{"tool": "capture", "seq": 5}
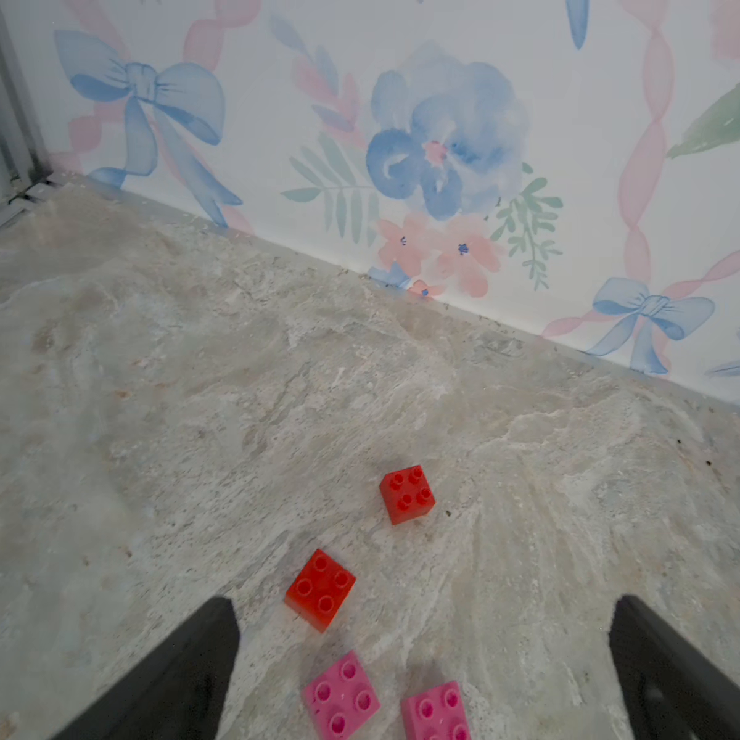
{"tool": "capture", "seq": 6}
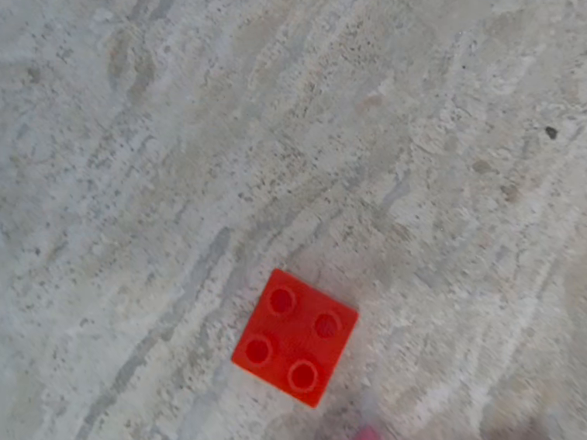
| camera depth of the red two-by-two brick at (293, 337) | 166 mm |
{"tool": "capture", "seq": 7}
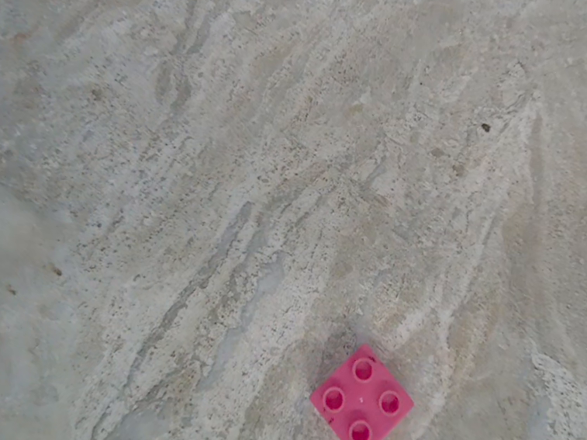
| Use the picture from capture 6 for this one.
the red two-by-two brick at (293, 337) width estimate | 31 mm |
